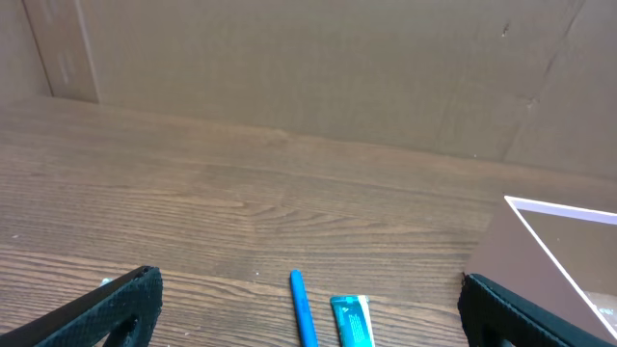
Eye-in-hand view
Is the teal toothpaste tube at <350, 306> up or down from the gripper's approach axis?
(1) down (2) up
(1) down
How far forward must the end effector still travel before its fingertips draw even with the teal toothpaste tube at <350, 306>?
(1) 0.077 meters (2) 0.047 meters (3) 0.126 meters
(3) 0.126 meters
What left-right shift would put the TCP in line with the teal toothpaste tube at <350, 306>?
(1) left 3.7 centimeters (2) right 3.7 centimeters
(2) right 3.7 centimeters
